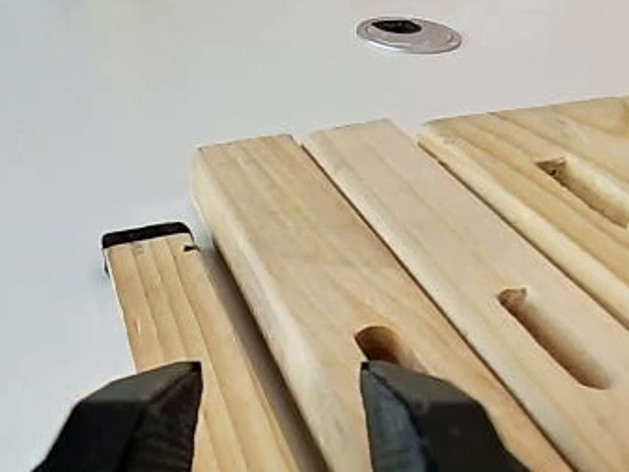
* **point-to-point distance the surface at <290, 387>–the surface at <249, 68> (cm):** 21.7
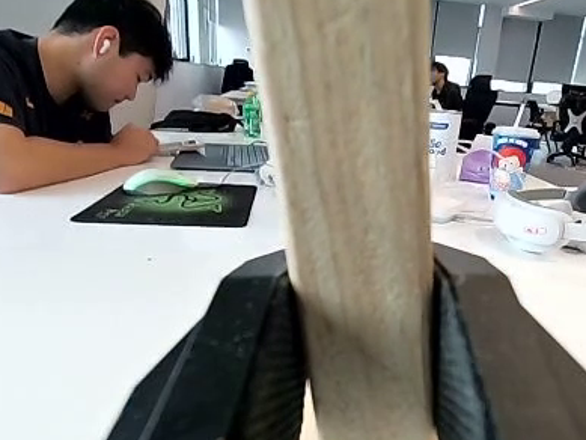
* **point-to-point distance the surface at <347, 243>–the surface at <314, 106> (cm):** 2.1
